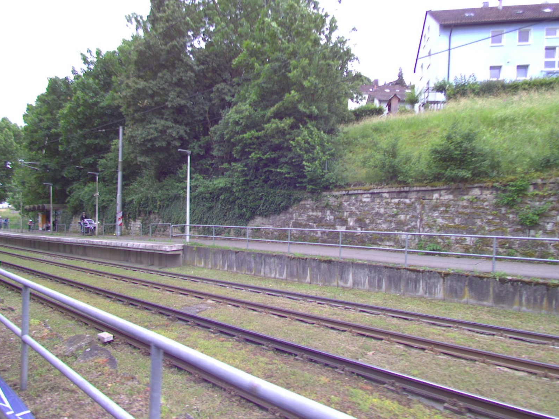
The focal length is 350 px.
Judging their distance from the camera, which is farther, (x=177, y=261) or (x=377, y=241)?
(x=177, y=261)

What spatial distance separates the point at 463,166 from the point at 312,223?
19.6 feet

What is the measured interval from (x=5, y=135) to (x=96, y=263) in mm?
69718

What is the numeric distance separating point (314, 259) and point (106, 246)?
513 inches

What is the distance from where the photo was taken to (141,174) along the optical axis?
86.8ft

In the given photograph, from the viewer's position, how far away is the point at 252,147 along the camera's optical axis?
16.0m

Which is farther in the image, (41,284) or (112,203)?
(112,203)

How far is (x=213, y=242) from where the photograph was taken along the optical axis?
16.8m

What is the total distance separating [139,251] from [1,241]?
30.9 meters

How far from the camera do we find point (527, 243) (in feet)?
32.6

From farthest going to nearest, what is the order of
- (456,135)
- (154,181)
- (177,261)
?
(154,181) → (177,261) → (456,135)

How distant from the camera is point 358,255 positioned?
11289mm

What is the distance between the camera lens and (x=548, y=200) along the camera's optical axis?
9.72 metres

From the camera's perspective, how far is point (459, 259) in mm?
10198

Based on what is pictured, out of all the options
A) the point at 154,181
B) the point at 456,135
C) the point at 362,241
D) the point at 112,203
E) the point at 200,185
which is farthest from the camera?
the point at 112,203

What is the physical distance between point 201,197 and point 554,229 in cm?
1515

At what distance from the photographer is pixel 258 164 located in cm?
1654

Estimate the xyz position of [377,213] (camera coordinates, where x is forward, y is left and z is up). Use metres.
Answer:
(12.88, -3.60, -0.16)

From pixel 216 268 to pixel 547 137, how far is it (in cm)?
1225

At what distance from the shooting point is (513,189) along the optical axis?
33.4ft

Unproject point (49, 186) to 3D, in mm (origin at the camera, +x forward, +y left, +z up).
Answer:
(32888, 22070, 2112)

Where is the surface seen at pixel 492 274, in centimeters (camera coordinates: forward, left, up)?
(791, -476, -141)

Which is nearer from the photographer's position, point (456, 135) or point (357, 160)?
point (456, 135)
